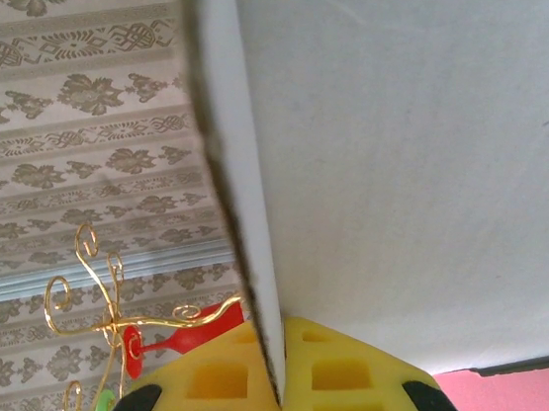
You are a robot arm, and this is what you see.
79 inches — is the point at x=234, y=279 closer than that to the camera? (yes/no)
Yes
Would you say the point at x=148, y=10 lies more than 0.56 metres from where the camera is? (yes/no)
No
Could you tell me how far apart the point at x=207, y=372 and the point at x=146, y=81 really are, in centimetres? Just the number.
43.4
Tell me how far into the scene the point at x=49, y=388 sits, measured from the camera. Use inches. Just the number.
30.7
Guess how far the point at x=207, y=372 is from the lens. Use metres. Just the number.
0.072
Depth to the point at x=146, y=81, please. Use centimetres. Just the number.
44.5
